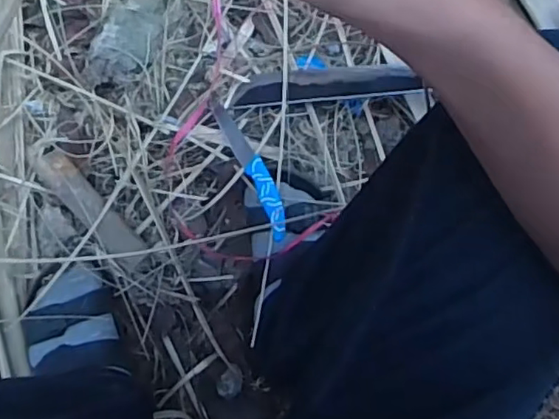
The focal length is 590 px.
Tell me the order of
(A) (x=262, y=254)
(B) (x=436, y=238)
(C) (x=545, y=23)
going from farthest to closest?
(A) (x=262, y=254) > (C) (x=545, y=23) > (B) (x=436, y=238)

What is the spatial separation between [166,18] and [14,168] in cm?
24.5

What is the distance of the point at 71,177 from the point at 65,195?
20 mm

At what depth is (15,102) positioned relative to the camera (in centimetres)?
65.3

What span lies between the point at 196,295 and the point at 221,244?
2.56 inches

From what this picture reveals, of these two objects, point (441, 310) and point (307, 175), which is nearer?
point (441, 310)

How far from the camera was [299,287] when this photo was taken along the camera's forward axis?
572 mm

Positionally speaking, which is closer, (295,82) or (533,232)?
(533,232)

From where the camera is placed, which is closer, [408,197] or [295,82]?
[408,197]

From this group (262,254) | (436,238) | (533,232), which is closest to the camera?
(533,232)

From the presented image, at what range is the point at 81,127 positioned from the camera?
0.657 meters

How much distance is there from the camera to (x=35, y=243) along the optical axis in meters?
0.671

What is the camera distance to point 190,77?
27.13 inches

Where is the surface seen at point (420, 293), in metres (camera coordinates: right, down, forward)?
(0.093, 0.056, 0.388)

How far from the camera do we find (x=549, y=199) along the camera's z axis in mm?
287

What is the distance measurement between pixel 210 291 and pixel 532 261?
16.71 inches

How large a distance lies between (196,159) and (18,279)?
24.2 cm

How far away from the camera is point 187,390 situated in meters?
0.687

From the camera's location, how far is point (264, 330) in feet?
2.024

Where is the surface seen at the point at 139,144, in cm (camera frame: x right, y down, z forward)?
(-15.7, -7.3, 65.9)

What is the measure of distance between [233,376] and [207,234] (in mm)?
170

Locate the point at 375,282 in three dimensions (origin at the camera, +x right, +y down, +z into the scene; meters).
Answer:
(0.070, 0.053, 0.426)

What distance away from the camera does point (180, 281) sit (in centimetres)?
67.7
